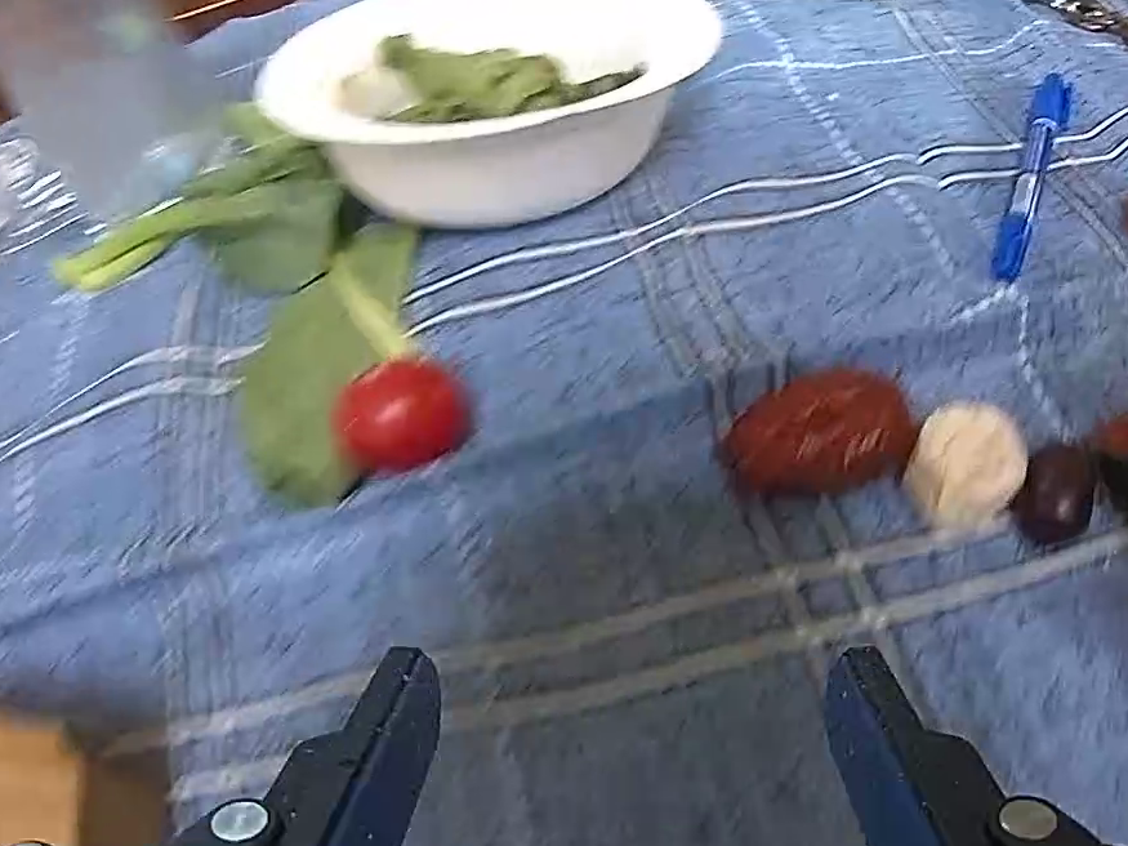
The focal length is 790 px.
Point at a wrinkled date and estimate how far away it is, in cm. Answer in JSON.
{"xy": [828, 431], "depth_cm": 17.2}
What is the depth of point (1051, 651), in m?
0.158
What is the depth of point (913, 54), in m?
0.297
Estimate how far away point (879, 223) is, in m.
0.234
